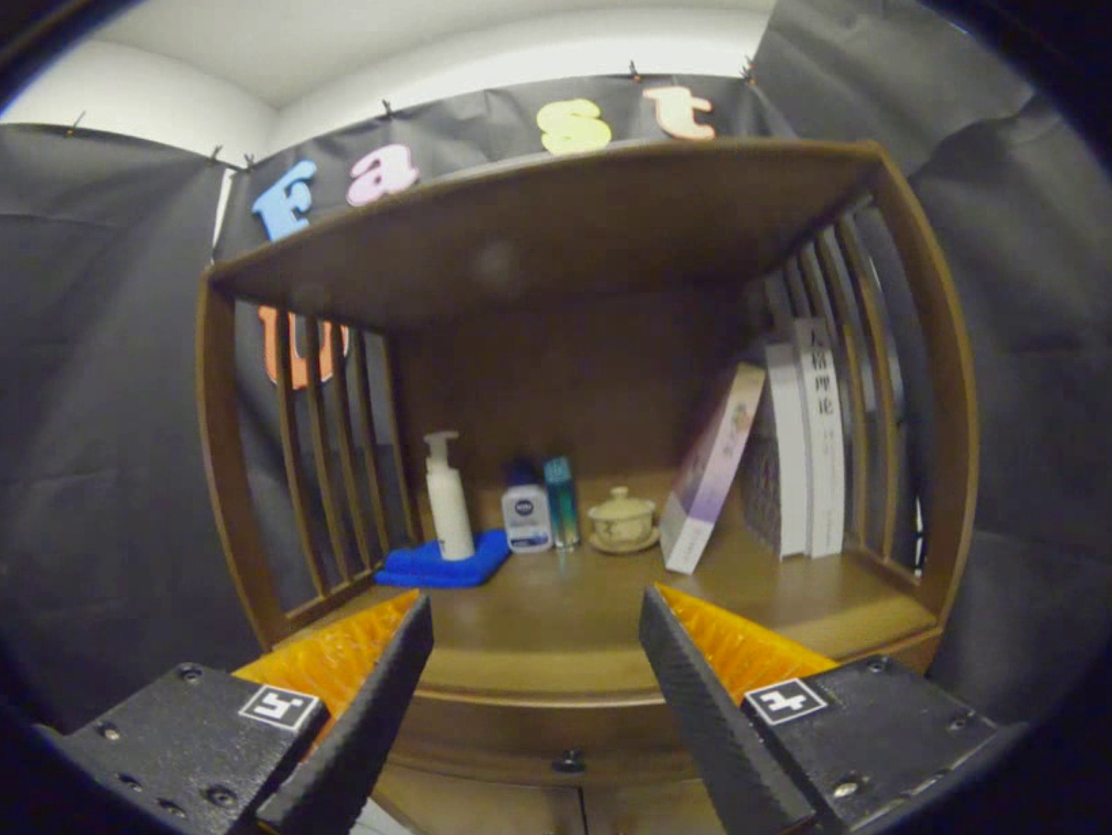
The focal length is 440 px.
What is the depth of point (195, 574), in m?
0.787
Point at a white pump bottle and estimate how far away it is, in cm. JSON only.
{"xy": [446, 497], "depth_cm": 52.2}
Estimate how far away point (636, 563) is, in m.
0.442
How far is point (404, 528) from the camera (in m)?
0.579
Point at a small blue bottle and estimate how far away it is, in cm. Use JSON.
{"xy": [526, 516], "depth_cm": 53.7}
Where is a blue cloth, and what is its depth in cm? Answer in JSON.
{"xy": [441, 573], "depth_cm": 45.1}
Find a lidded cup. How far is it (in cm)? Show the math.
Pixel: (621, 518)
Edges: (586, 520), (654, 520)
Apparent span = 654 - 586 = 68 px
Actual span ≈ 7.9 cm
Distance = focal length * actual span / apparent span = 440 * 7.9 / 68 = 51.1 cm
